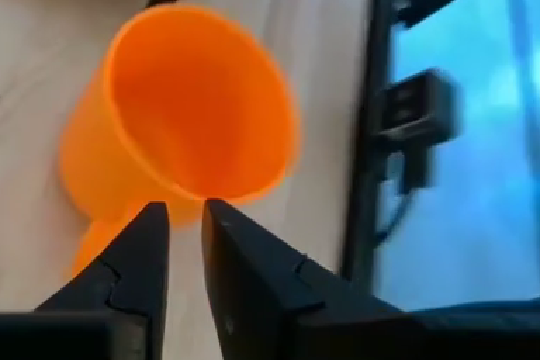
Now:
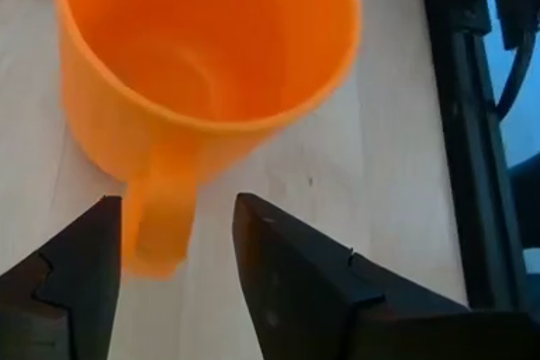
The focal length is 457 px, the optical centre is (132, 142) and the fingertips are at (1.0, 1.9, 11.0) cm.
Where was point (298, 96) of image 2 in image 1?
[240, 190]
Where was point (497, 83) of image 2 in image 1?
[383, 219]
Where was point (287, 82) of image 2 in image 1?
[235, 176]
